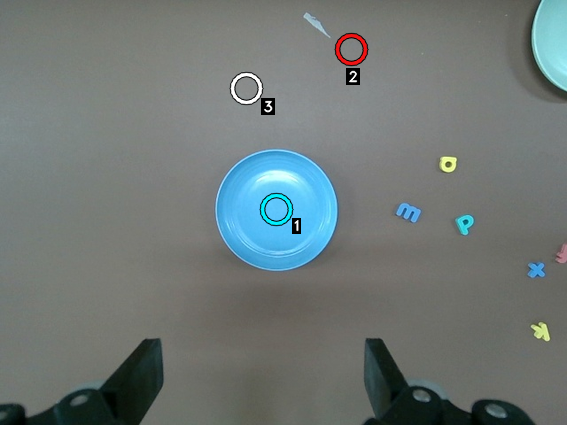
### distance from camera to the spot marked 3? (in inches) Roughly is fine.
Approx. 22 in.

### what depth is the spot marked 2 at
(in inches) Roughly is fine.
Approx. 21 in.

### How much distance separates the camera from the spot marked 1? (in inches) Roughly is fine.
Approx. 23 in.

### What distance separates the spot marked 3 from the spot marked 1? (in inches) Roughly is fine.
Approx. 8 in.

